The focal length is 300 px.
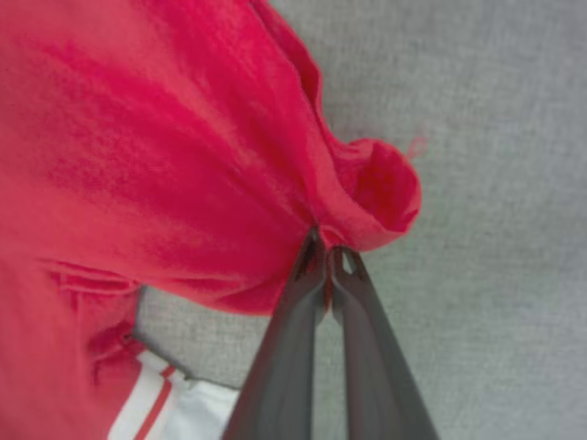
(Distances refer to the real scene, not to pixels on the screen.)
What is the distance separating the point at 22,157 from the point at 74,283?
45 millimetres

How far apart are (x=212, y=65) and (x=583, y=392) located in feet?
0.774

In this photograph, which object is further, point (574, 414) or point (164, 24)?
point (574, 414)

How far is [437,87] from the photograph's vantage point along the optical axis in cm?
9.3

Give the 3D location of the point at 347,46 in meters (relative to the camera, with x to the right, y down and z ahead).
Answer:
(0.016, -0.053, 0.089)

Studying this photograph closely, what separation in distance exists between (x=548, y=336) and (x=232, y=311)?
0.478 feet

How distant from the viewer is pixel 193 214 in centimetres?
10.3

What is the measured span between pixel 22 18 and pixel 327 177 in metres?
0.098

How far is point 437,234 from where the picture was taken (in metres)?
0.110

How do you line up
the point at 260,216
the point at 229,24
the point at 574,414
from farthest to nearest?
the point at 574,414, the point at 260,216, the point at 229,24

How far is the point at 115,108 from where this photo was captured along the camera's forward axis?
95mm

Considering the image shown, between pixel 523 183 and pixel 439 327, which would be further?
pixel 439 327

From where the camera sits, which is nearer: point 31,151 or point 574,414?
point 31,151

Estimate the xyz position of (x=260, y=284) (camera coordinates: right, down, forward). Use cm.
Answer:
(-1.2, 2.4, 11.2)

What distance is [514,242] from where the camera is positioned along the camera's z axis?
11.1cm

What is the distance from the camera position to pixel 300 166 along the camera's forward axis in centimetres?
9.5

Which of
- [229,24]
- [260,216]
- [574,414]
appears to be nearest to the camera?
[229,24]

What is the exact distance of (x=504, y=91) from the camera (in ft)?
0.305

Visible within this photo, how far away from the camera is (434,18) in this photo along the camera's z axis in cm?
8.6

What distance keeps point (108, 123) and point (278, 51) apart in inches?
2.24

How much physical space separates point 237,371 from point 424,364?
3.30 inches

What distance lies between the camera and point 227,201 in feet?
0.339

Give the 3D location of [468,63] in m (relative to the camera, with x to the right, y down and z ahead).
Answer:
(0.057, -0.051, 0.090)
